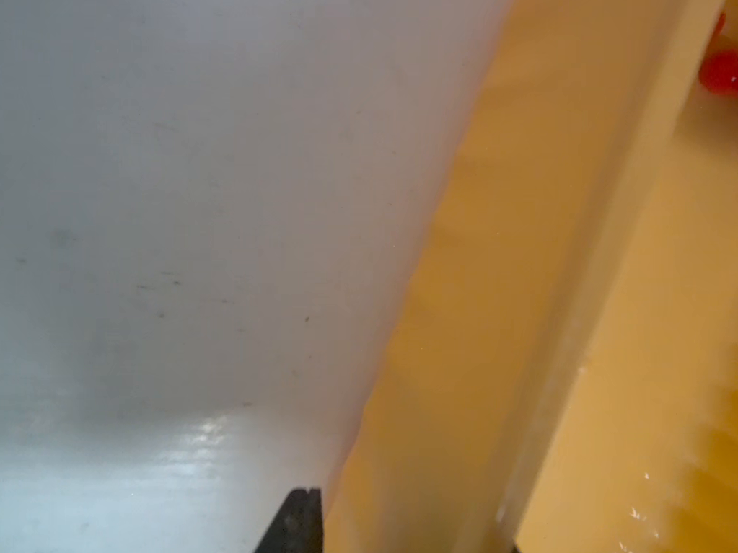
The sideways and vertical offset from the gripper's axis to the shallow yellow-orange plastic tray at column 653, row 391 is 9cm right and 3cm down.
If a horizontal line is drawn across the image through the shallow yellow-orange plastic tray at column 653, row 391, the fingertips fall below it.
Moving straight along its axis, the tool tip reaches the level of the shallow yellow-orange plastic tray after 6cm.
